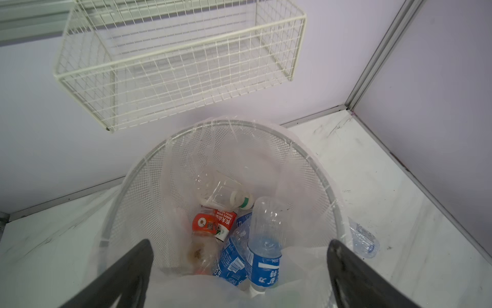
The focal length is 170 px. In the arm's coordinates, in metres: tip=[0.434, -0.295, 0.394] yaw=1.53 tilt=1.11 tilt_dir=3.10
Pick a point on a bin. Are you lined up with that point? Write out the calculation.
Bin: pixel (306, 157)
Going straight down, the gripper lands at: (241, 280)
Gap right in the image ~ 0.088 m
Gap up in the image ~ 0.117 m
Image right, in the arm's axes = (cos(yaw), sin(yaw)) = (cos(1.53), sin(1.53)) = (0.041, 0.999)
Image up, in the arm's axes = (-sin(yaw), cos(yaw)) = (-0.999, 0.041)
Move = gap right * image right + gap up * image up = 0.088 * (0.041, 0.999) + 0.117 * (-0.999, 0.041) = (-0.113, 0.093) m
Target = tip + move = (0.434, -0.295) + (-0.113, 0.093) = (0.321, -0.202) m
Distance to move = sqrt((-0.113)**2 + 0.093**2) = 0.146 m
Lined up (within 0.02 m)? 0.146 >= 0.02, so no
